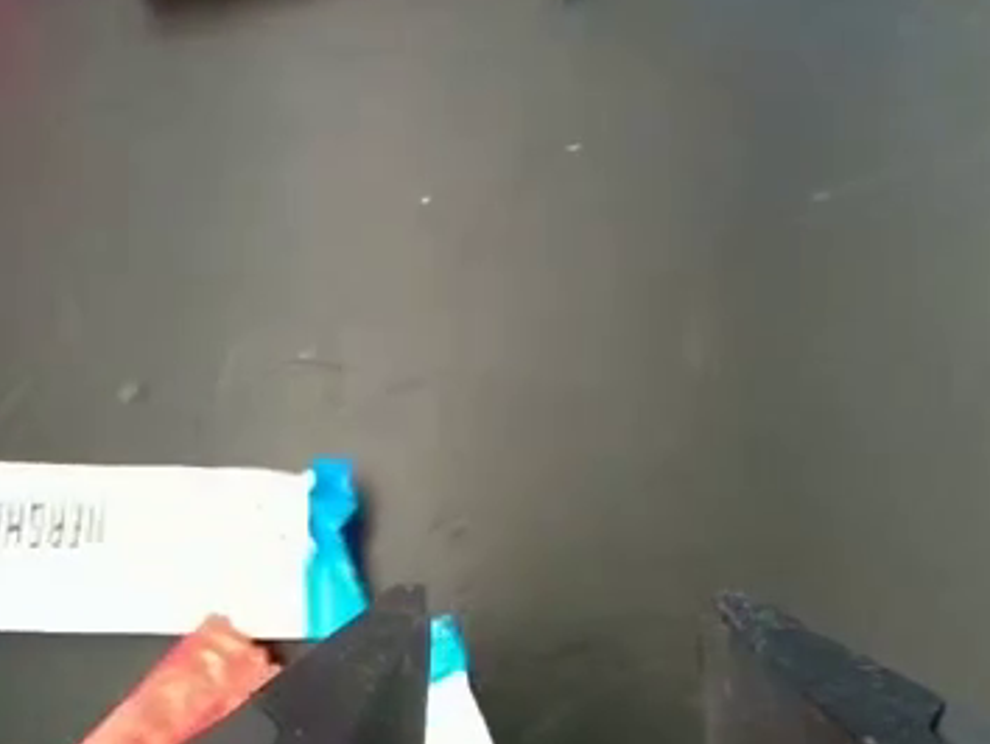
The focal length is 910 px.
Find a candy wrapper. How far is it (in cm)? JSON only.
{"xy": [23, 546], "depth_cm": 17.0}
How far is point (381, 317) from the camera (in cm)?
17.5
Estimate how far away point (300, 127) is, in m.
0.18
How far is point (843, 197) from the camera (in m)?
0.17
